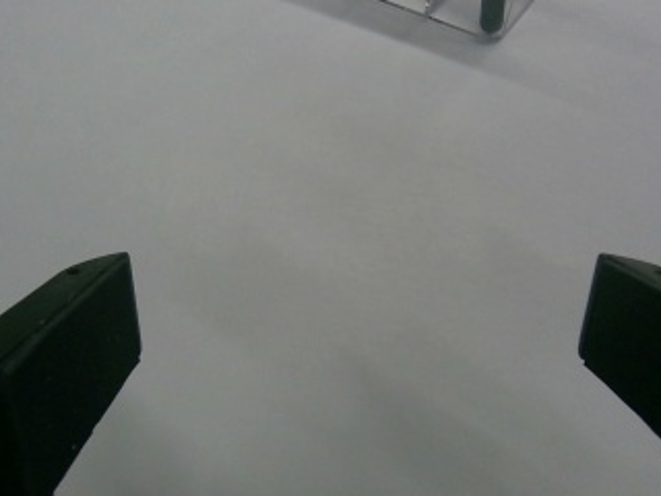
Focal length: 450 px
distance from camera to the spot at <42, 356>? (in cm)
6.1
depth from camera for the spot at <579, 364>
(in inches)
6.6
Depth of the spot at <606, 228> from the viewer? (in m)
0.191
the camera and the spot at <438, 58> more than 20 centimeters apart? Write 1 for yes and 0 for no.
1
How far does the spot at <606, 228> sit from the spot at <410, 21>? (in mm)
153
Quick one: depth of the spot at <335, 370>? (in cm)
17.3
